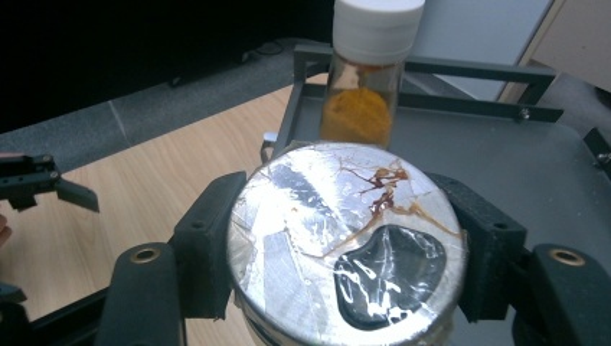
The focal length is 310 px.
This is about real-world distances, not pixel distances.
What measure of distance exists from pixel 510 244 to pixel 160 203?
41.3 cm

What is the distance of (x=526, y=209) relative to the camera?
0.839 feet

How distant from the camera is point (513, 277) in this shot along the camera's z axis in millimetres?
66

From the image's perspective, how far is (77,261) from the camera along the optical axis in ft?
1.157

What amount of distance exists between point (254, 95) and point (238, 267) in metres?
1.688

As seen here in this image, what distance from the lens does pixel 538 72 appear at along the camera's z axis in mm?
291

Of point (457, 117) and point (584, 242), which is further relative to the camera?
point (457, 117)

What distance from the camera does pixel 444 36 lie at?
1614mm

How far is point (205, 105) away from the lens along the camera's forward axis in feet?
5.247

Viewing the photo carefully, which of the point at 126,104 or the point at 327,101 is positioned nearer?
the point at 327,101

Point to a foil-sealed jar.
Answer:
[348,241]

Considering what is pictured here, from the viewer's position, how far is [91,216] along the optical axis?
392mm

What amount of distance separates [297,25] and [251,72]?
393 millimetres

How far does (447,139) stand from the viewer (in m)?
0.309

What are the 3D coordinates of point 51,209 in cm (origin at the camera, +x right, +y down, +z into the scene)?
(-32.4, 4.5, 39.7)

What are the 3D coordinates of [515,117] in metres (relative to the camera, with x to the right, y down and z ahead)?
(0.221, -0.059, 0.325)

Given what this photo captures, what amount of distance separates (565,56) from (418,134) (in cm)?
137.9

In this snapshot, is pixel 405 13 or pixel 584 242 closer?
pixel 405 13
